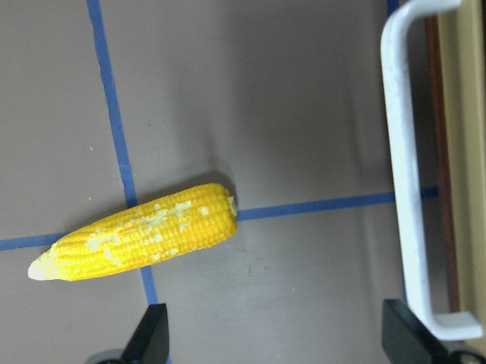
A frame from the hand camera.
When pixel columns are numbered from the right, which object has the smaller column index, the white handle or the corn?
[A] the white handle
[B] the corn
[A] the white handle
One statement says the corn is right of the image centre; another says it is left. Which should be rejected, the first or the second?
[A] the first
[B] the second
[A] the first
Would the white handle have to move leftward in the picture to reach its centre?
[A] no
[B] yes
[B] yes
